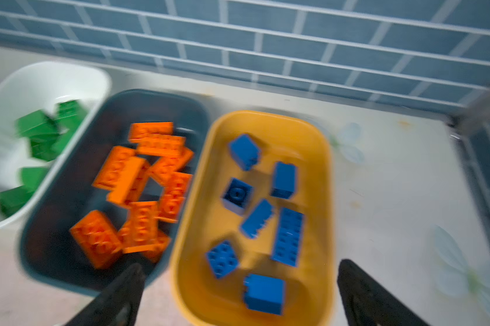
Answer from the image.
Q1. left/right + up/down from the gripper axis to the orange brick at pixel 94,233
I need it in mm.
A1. left: 182 mm; down: 106 mm

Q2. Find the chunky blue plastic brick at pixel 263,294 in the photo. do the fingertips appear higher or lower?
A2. higher

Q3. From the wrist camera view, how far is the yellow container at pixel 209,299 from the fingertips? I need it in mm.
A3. 178 mm

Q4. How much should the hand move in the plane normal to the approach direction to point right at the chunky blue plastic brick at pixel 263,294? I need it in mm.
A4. right: 29 mm; down: 135 mm

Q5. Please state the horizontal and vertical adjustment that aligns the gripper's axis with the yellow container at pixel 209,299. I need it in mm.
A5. left: 33 mm; down: 157 mm

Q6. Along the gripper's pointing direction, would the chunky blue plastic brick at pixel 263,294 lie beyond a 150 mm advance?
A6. no

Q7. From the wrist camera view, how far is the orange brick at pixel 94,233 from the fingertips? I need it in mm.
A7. 245 mm

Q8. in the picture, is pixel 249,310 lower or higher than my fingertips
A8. lower

